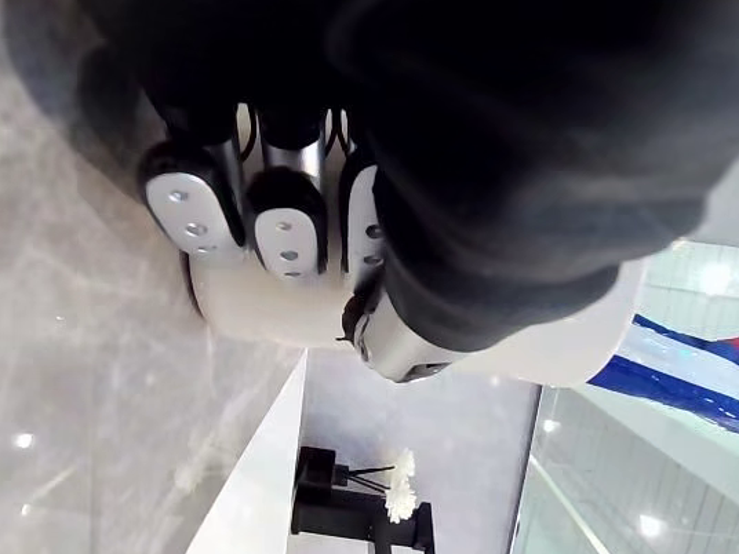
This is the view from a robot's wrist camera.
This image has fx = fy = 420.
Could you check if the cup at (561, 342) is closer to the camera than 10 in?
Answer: Yes
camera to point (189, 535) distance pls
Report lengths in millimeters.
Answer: About 137 mm
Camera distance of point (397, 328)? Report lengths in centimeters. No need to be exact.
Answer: About 10 cm
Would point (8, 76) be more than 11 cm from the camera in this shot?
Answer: No
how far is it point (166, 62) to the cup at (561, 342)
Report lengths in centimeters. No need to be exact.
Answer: About 14 cm
